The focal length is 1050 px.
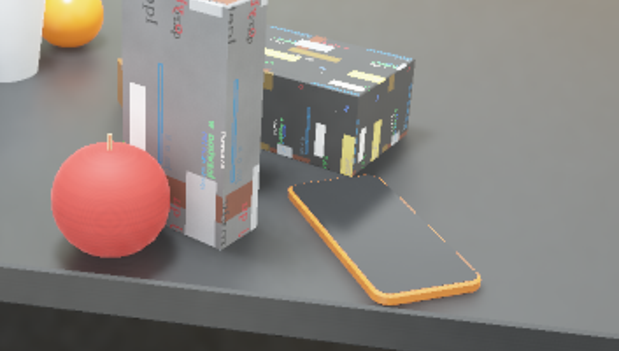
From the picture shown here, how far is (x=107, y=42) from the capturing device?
1.017 meters

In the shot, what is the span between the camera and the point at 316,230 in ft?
2.334

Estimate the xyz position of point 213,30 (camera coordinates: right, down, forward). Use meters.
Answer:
(-0.057, -0.086, 0.621)

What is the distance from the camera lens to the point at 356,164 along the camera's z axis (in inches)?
31.16

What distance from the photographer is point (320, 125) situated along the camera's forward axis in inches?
30.97

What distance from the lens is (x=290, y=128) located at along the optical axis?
0.801 metres

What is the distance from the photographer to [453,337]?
2.117ft

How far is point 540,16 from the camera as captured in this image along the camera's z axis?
1.161 metres

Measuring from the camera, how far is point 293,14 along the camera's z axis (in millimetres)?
1125

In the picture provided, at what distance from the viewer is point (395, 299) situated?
0.640 meters
